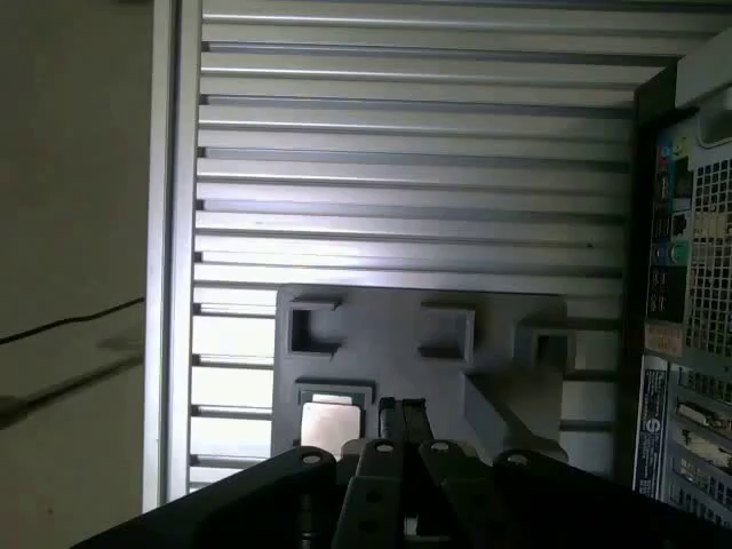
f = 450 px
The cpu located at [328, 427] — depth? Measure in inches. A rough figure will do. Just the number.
13
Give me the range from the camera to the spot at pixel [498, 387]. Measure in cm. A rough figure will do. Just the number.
34
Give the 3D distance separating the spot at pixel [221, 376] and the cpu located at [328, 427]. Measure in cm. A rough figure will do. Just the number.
9
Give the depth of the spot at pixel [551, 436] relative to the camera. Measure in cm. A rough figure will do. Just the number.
34
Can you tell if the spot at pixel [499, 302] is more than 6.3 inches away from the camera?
yes
